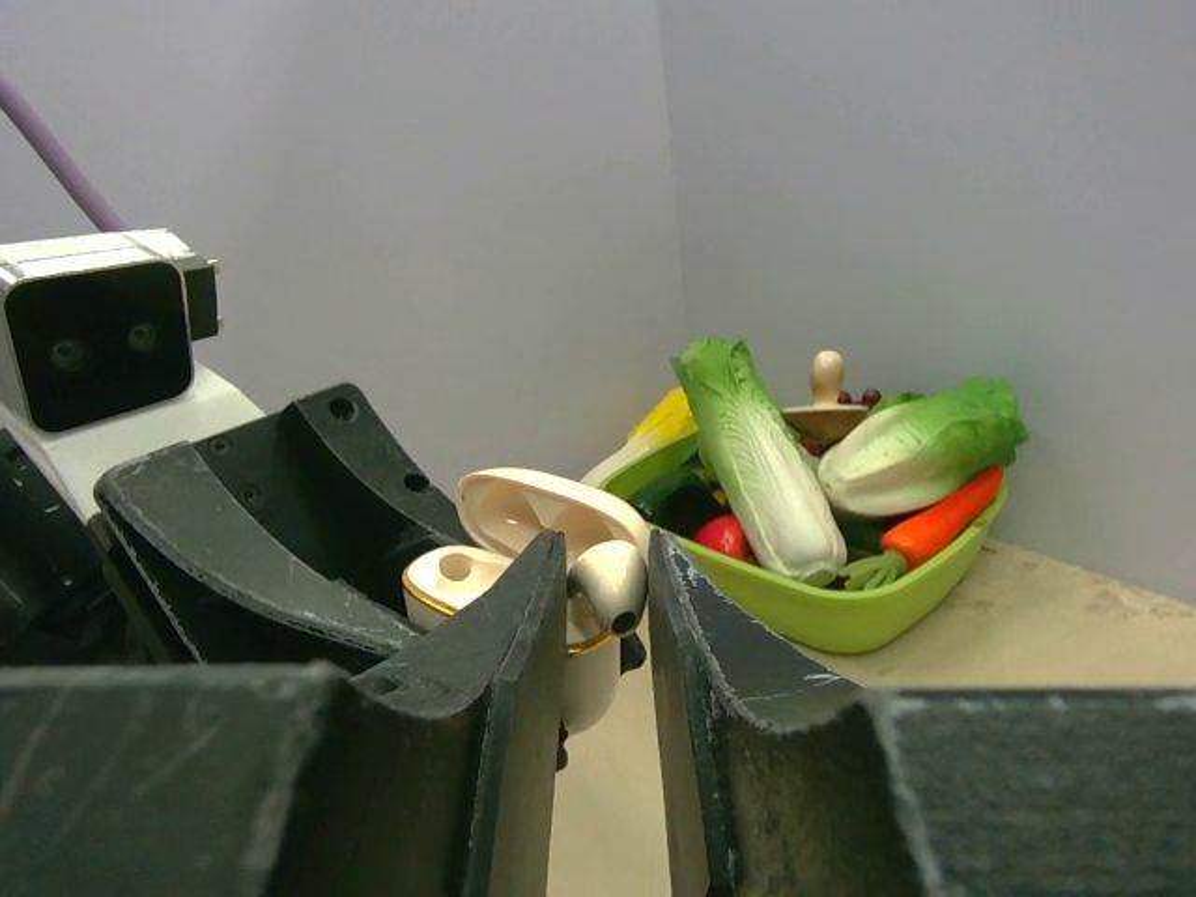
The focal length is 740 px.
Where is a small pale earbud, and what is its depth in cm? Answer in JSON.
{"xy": [608, 570], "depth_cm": 14.1}
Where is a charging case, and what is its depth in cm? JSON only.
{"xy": [509, 505], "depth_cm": 17.1}
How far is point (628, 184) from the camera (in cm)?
87.5
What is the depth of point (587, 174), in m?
0.84
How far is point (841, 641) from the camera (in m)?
0.59
